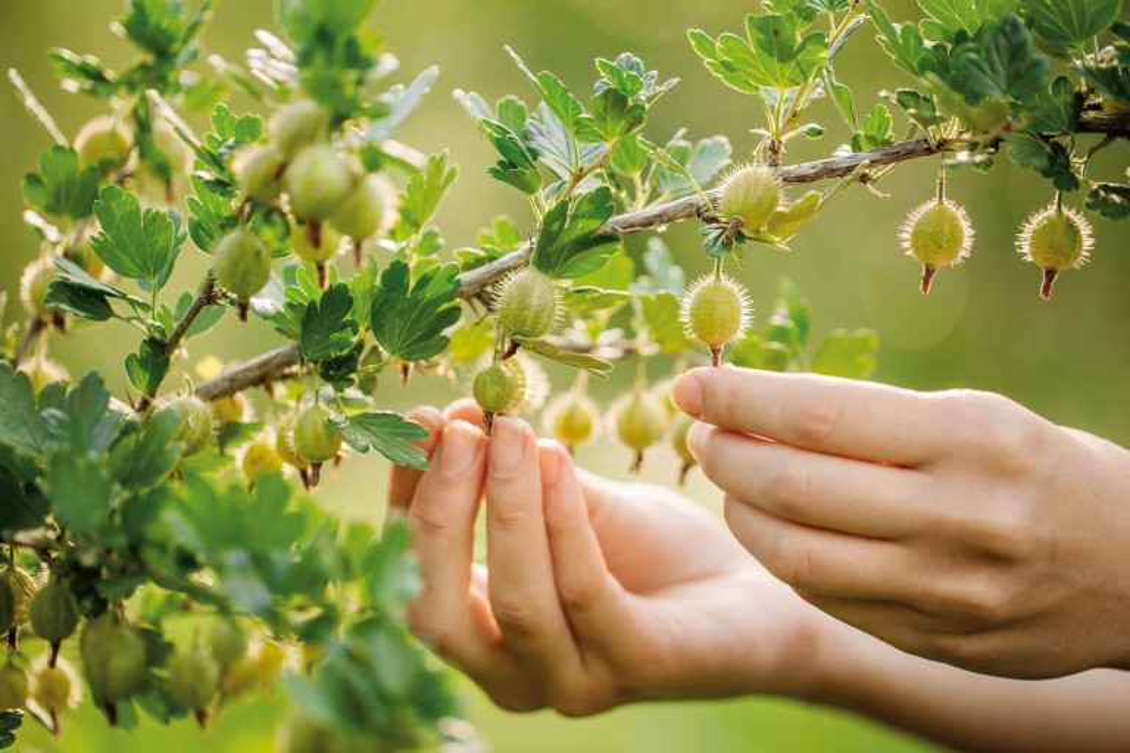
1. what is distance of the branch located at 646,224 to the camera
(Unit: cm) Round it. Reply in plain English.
The z-distance from the camera to the branch located at 646,224 is 32 cm.
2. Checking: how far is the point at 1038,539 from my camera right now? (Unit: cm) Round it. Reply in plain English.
The range from the camera to the point at 1038,539 is 30 cm.
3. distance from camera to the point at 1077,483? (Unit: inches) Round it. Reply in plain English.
The depth of the point at 1077,483 is 12 in.
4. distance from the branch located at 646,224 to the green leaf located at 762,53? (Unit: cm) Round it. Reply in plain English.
The distance from the branch located at 646,224 to the green leaf located at 762,53 is 5 cm.
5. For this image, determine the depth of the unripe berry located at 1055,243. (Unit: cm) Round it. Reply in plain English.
The depth of the unripe berry located at 1055,243 is 32 cm.
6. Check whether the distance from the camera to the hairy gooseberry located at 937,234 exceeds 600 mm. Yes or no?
No.
